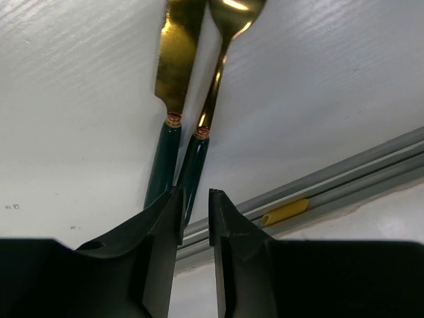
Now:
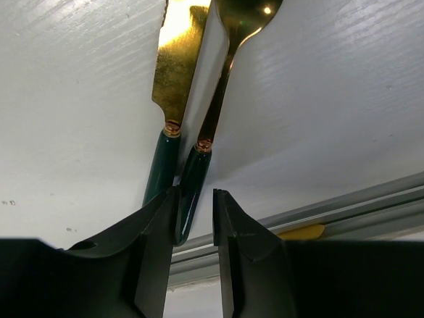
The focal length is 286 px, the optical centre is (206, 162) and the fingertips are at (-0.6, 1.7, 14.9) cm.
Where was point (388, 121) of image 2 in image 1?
[357, 99]
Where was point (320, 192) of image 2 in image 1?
[302, 167]
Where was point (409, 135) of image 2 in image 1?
[374, 111]
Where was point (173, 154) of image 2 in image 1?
[175, 142]
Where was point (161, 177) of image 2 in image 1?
[164, 166]
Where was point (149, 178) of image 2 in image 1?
[153, 167]
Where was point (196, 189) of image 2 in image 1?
[196, 175]
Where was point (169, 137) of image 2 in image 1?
[171, 127]
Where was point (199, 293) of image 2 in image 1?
[201, 276]
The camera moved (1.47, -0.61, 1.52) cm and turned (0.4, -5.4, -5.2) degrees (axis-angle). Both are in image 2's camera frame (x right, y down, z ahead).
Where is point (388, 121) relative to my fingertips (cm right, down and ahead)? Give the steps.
Same point in image 1: (357, 99)
Lens distortion: small, but the shift is too small to rely on once the turn is undone
Depth by eye ≈ 13.1 cm
Right of the camera ≈ 8.5 cm
Down from the camera ≈ -1.9 cm
Offset = (right, down, depth) - fingertips = (8.5, -1.9, 13.1) - (-0.6, 1.7, 14.9) = (9.1, -3.6, -1.8) cm
Between the fingers? no
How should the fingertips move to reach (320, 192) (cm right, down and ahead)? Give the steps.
Same point in image 1: (302, 167)
Lens distortion: small
Corrected for the turn = (302, 167) rotated by (-0.4, 5.4, 5.2) degrees = (332, 179)
Parallax in y = 179 - 192 = -13 px
Pixels from centre = 179 - 162 = 17 px
Depth = (focal length · move down - pixels from centre · move ahead) / parallax = (286 · (-0.61) - 17 · 1.52) / (-13) = (-174.46 - 25.84) / (-13) = -200.3 / (-13) = 15.4 cm
Right of the camera = (x - centre x) · depth / focal length = (320 - 206) · 15.4 / 286 = 6.1 cm
Down from the camera = (y - centre y) · depth / focal length = (192 - 162) · 15.4 / 286 = 1.6 cm
Offset = (right, down, depth) - fingertips = (6.1, 1.6, 15.4) - (-0.6, 1.7, 14.9) = (6.7, -0.1, 0.5) cm
Between the fingers? no
